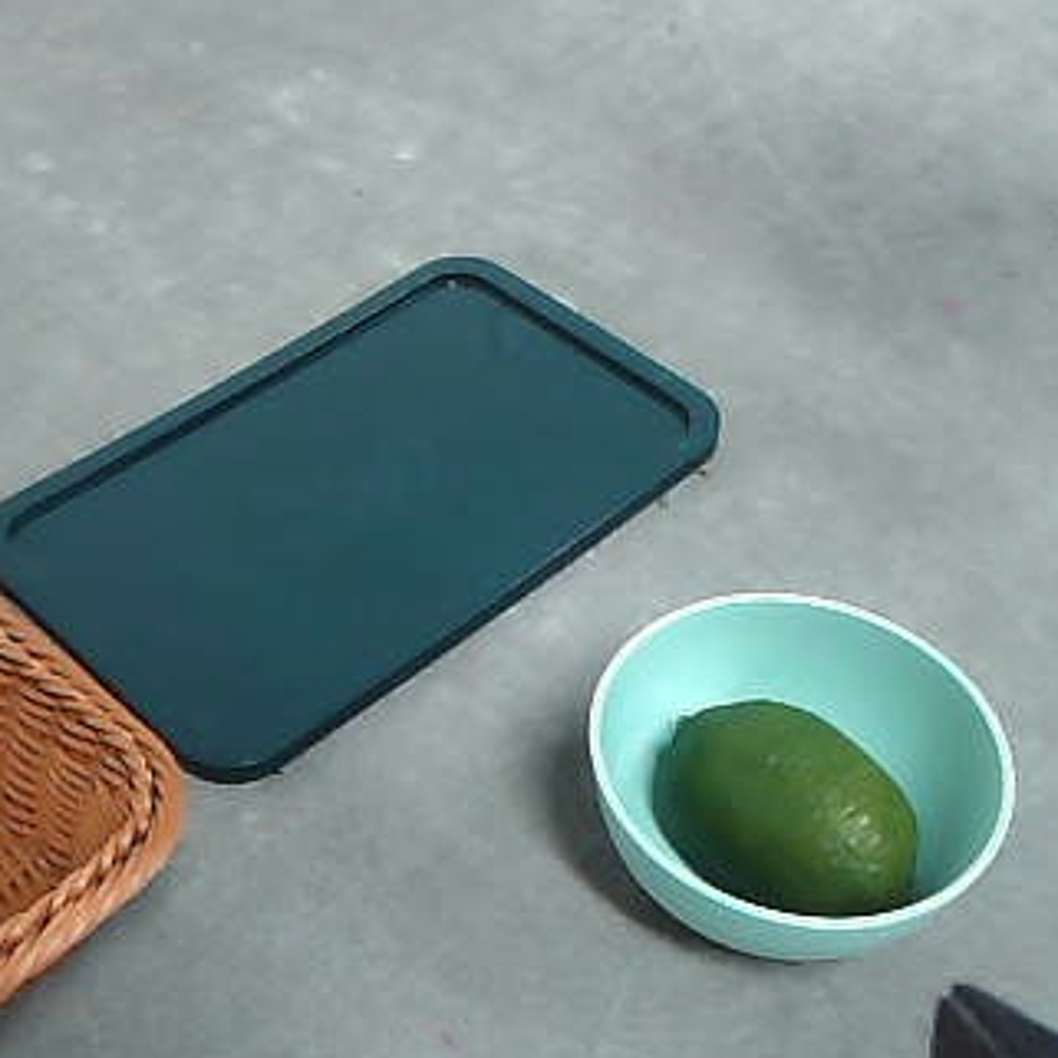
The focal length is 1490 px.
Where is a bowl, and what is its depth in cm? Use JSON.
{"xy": [828, 657], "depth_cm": 48.0}
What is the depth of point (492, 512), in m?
0.555
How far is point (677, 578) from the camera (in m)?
0.542
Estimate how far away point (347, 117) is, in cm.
72.7
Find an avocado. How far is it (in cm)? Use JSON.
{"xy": [782, 815], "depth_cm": 44.1}
